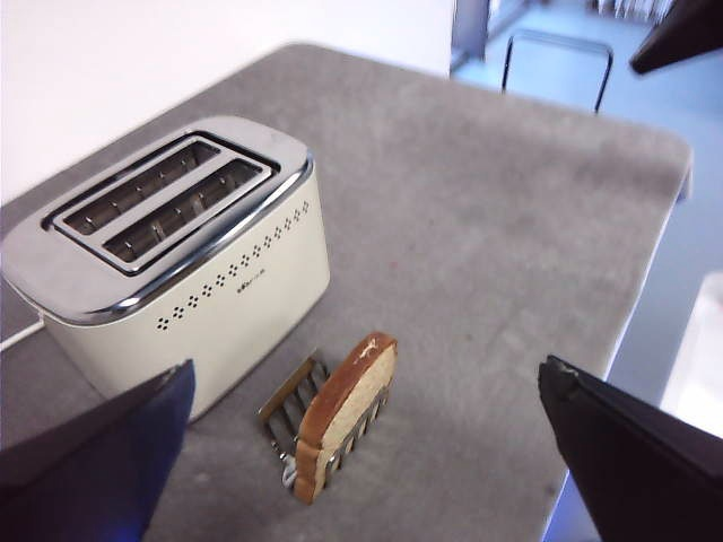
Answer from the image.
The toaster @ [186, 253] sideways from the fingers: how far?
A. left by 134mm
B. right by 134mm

A. left by 134mm

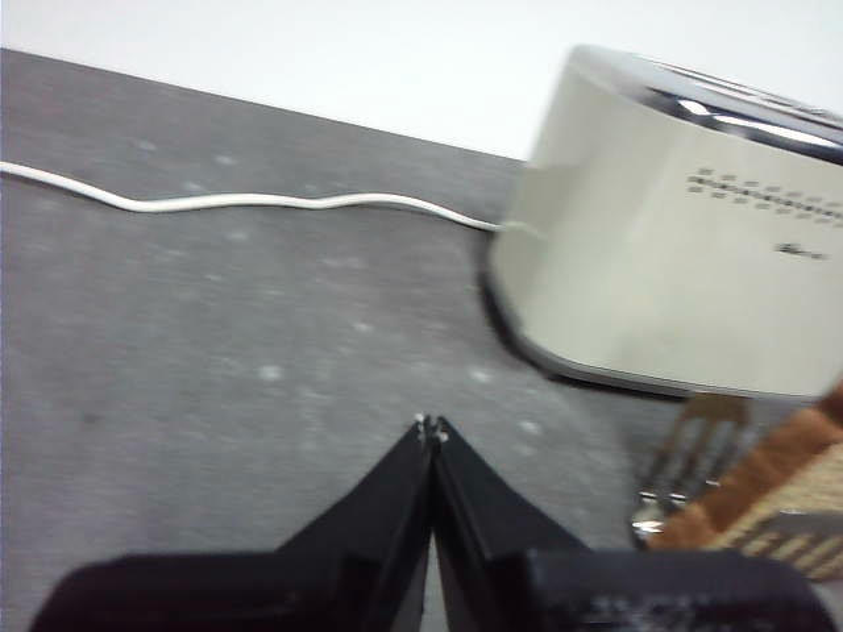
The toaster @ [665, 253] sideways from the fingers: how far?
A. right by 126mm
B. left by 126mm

A. right by 126mm

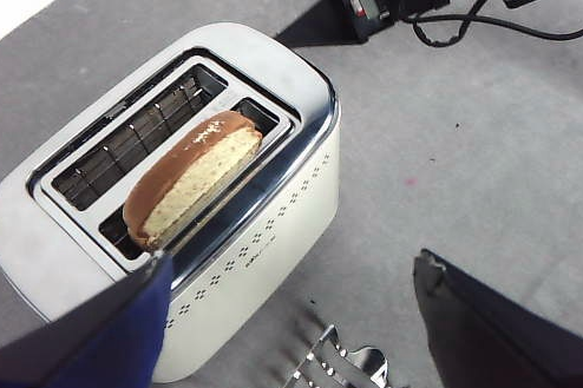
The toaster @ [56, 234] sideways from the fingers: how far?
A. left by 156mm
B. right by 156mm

A. left by 156mm

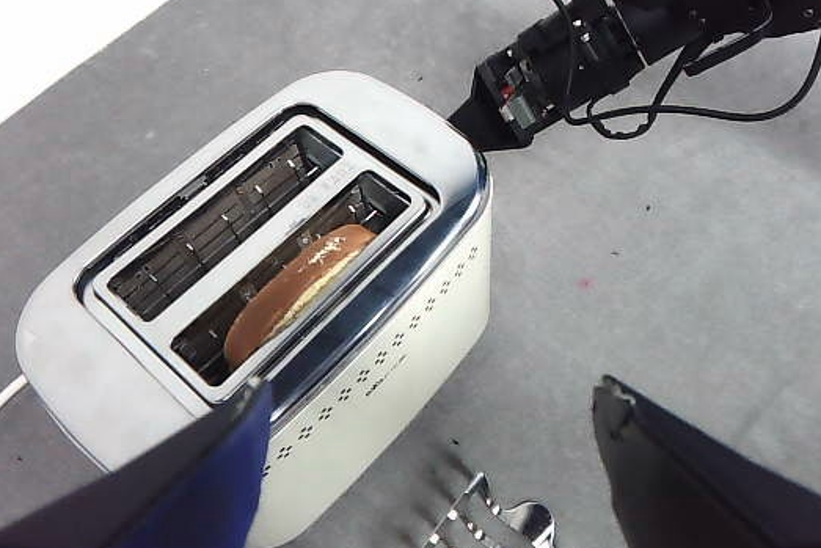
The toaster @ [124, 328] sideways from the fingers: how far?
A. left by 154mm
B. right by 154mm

A. left by 154mm

